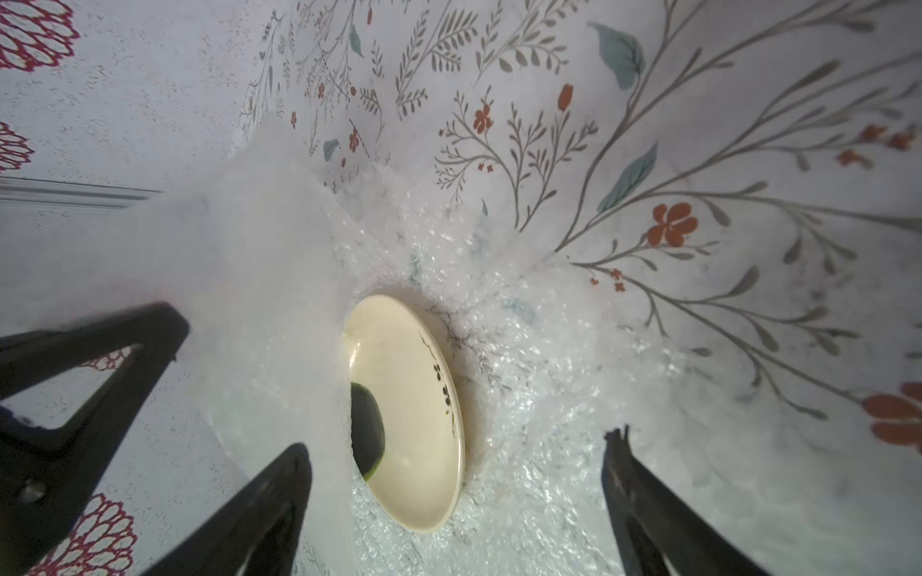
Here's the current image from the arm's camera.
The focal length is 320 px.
(1) how far r the fingers from the dark flower motif at 677,226
a: 0.231 m
b: 0.051 m
c: 0.108 m
Solution: c
(2) What distance separates the cream plate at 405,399 from the camera?
a: 0.413 m
b: 0.243 m
c: 0.701 m
Solution: b
(3) So is the cream plate left of the fingers, or right of them?
a: right
b: left
Solution: b
